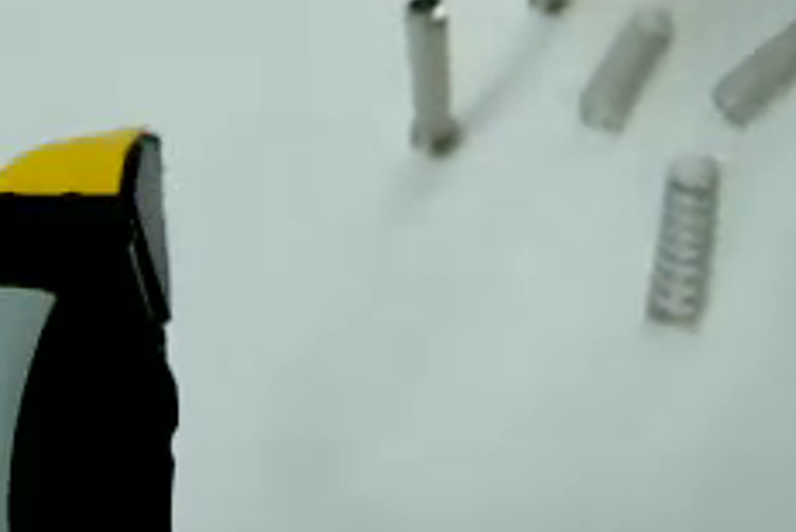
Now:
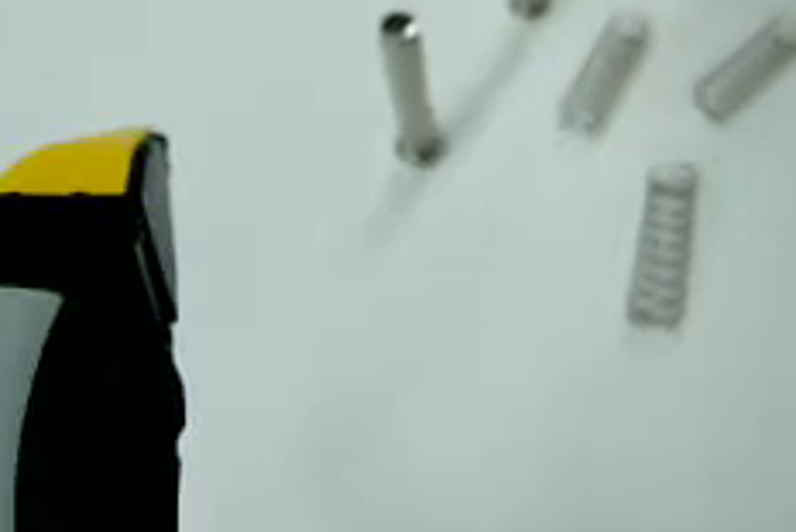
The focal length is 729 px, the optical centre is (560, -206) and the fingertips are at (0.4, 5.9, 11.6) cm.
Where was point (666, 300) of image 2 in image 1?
[686, 299]
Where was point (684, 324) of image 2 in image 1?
[703, 323]
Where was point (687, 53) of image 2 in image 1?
[709, 53]
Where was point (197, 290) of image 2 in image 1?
[193, 285]
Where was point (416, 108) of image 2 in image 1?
[437, 94]
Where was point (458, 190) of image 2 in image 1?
[473, 181]
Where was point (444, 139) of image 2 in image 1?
[460, 129]
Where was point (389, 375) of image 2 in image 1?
[397, 368]
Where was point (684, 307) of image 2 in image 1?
[704, 306]
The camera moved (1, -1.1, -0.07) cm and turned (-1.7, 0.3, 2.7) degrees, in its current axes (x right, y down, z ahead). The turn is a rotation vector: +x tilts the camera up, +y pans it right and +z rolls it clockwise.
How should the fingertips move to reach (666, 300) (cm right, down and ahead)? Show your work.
Same point in image 1: (686, 299)
Lens distortion: too large to triangulate
Depth by eye ~ 16.7 cm
Right of the camera ~ 3.0 cm
Down from the camera ~ 14.2 cm
From the fingertips = (right, down, depth) - fingertips = (3.0, 14.2, 16.7) - (0.4, 5.9, 11.6) = (2.6, 8.3, 5.1) cm
Is that point where the fingertips would close? no
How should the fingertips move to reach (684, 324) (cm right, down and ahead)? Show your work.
Same point in image 1: (703, 323)
Lens distortion: too large to triangulate
Depth by eye ~ 16.0 cm
Right of the camera ~ 3.4 cm
Down from the camera ~ 14.6 cm
From the fingertips = (right, down, depth) - fingertips = (3.4, 14.6, 16.0) - (0.4, 5.9, 11.6) = (3.0, 8.7, 4.4) cm
Is that point where the fingertips would close? no
